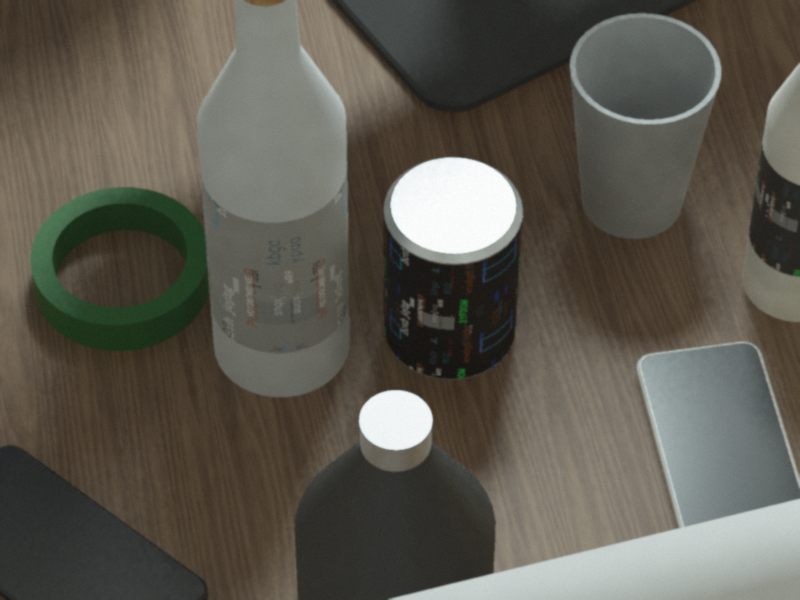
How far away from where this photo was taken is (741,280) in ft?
5.381

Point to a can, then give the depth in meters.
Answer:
(451, 267), 1.513 meters

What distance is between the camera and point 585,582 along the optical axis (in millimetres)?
984

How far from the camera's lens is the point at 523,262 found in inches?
64.87

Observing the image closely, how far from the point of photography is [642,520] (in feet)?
5.045

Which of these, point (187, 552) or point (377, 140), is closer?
point (187, 552)

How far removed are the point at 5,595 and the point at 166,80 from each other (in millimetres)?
376

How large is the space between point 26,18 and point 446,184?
1.177ft

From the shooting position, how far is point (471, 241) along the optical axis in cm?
151.5

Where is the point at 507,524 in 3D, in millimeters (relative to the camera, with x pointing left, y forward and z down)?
(-57, 1536, 120)

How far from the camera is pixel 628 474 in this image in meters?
1.556

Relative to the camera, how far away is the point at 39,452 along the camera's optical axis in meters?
1.564

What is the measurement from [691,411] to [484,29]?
306 millimetres

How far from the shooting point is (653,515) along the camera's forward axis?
5.051 ft

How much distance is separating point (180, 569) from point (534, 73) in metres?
0.406

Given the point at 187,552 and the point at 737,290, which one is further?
the point at 737,290

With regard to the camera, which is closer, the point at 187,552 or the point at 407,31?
the point at 187,552

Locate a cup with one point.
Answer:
(643,85)

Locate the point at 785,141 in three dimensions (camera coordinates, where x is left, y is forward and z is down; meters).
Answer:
(-0.204, 1.518, -0.084)
